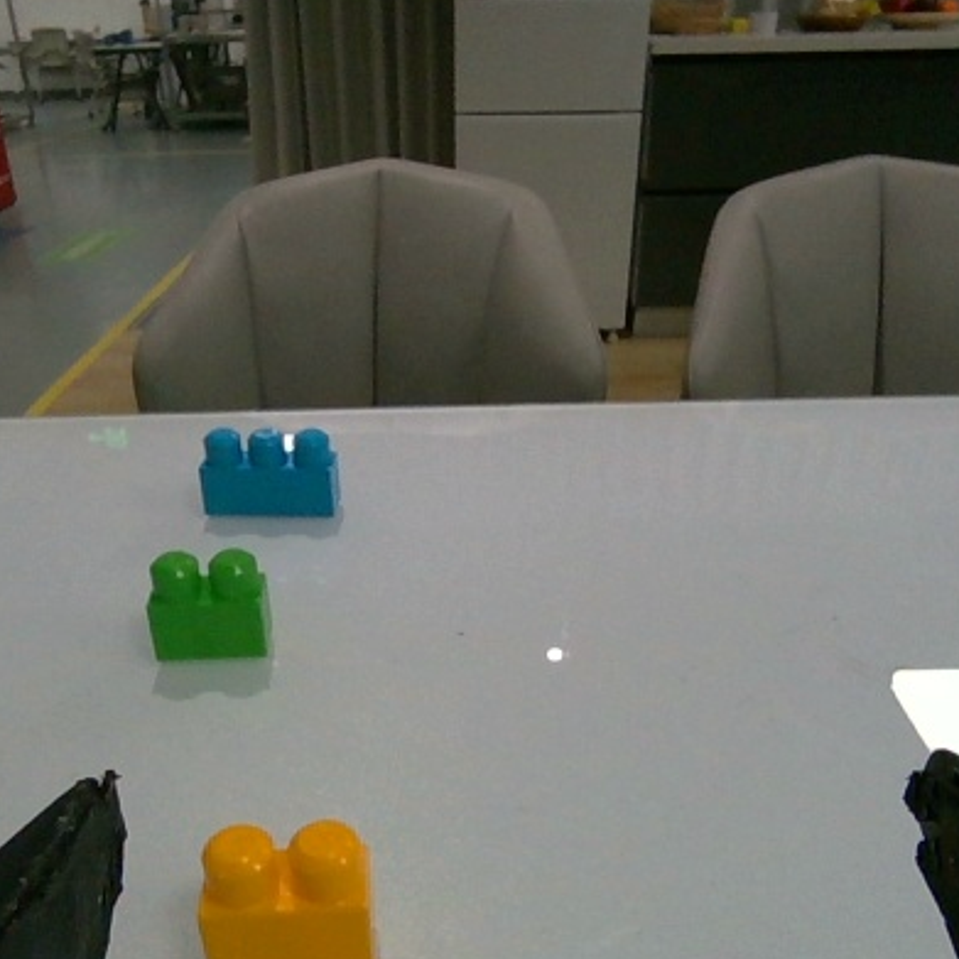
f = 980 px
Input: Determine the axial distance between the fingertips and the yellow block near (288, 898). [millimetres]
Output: roughly 169 mm
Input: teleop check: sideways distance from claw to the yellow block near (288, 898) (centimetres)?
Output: 5.1 cm left
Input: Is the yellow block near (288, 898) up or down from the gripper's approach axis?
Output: down
